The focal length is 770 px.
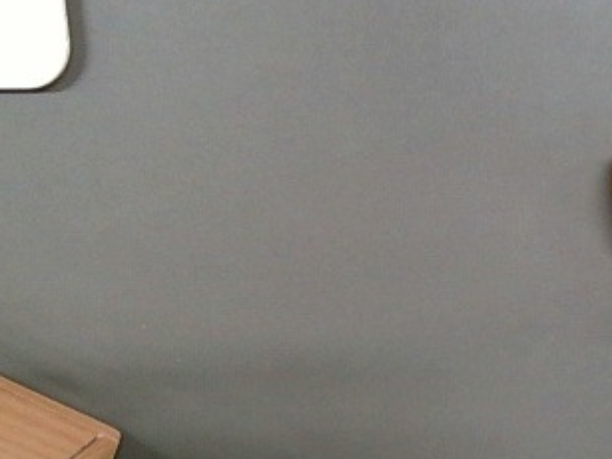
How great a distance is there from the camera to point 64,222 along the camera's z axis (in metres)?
0.651

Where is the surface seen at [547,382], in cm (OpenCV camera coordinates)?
(19.3, 12.2, 59.0)

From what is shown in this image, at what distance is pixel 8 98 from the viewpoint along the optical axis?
2.111 ft

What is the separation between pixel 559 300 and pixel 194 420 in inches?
12.54

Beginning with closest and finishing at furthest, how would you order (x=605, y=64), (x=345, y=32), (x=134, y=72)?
(x=605, y=64) < (x=345, y=32) < (x=134, y=72)

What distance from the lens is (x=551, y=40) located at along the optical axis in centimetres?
55.2

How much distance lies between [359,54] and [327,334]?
0.711ft

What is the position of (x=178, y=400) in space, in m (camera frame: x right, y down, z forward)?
(-0.105, 0.143, 0.656)

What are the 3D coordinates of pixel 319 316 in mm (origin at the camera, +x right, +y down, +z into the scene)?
(12, 70, 620)

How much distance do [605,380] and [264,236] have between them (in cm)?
29.5

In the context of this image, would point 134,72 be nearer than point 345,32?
No

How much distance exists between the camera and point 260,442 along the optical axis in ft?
2.123

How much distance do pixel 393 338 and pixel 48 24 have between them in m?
0.350

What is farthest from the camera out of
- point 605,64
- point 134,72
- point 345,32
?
point 134,72

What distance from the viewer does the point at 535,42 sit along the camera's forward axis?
0.555m

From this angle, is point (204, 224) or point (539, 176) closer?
point (539, 176)

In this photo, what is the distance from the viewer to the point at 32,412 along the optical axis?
2.141 ft

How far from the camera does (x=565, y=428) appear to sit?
0.593 m

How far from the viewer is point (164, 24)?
60.9cm

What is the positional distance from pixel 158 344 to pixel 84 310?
6.6 cm

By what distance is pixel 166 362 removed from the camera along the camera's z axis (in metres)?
0.652

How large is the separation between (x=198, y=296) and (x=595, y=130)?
0.336m

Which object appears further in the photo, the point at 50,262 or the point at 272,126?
the point at 50,262
